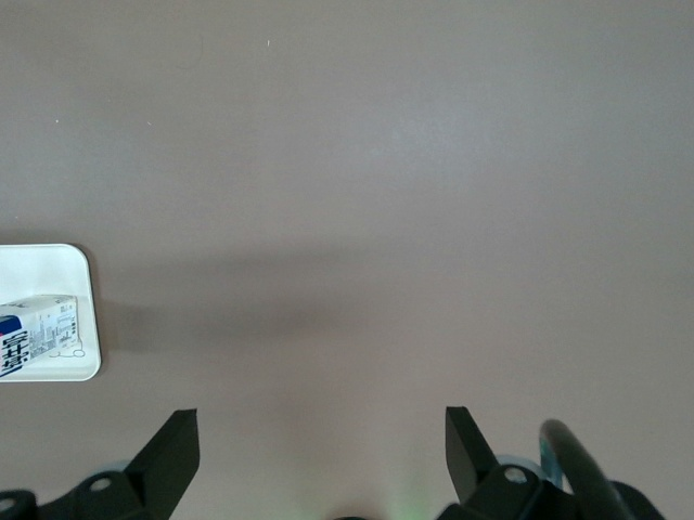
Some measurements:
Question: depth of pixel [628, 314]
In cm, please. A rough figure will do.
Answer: Its depth is about 62 centimeters.

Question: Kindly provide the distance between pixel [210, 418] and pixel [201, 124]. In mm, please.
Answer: 460 millimeters or so.

